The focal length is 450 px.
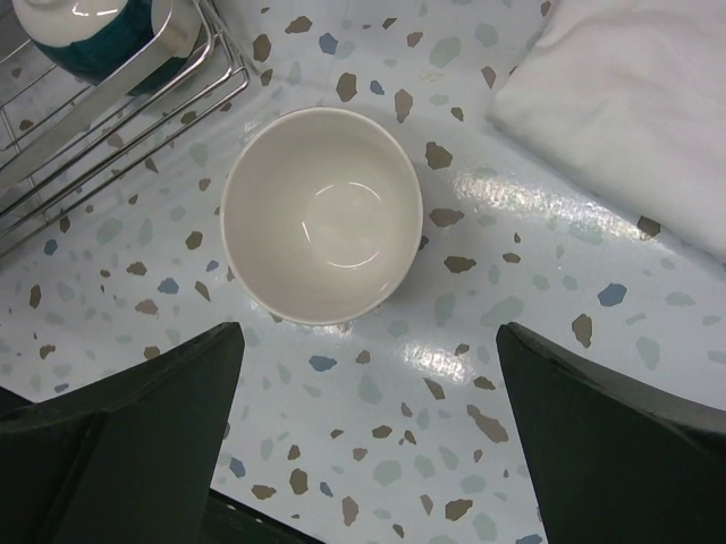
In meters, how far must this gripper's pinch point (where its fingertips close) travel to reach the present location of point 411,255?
0.083

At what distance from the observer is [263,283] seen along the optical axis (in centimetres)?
25.9

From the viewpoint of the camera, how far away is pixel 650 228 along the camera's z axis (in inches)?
9.87

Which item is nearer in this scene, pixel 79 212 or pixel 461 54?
pixel 461 54

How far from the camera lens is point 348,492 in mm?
306

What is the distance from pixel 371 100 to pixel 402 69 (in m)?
0.027

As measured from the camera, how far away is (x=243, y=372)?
0.324 m

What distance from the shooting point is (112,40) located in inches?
10.09

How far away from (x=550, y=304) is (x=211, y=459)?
0.212 meters

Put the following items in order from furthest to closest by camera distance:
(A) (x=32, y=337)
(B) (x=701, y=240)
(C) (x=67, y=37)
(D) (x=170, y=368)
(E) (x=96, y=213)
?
(A) (x=32, y=337) > (E) (x=96, y=213) > (C) (x=67, y=37) > (B) (x=701, y=240) > (D) (x=170, y=368)

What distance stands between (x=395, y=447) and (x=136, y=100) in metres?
0.321

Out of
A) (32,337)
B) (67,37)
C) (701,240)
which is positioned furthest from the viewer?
(32,337)

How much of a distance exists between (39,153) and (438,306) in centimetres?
23.9

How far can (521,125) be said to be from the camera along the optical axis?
242 mm

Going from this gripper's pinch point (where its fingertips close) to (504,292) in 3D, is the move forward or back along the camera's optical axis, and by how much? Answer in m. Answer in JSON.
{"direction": "forward", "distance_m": 0.124}

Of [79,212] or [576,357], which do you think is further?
[79,212]

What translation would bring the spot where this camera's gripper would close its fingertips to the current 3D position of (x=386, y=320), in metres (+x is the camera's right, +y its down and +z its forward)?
(0.011, 0.009, 0.145)

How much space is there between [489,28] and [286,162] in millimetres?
148

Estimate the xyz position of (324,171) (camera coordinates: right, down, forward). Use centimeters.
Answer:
(-3.1, -7.2, 29.9)

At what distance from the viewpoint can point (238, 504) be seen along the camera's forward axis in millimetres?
329

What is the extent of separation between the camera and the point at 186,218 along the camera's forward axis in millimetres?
332

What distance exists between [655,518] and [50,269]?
0.437 m

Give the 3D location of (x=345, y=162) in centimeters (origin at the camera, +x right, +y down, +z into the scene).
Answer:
(-1.7, -7.6, 29.2)

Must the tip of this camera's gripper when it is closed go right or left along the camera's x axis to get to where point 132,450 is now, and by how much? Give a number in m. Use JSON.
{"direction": "left", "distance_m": 0.044}

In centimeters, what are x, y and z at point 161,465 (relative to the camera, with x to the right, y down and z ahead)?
(-4.5, 4.0, 9.4)

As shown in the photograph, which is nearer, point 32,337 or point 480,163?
point 480,163

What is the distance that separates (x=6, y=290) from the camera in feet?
1.258
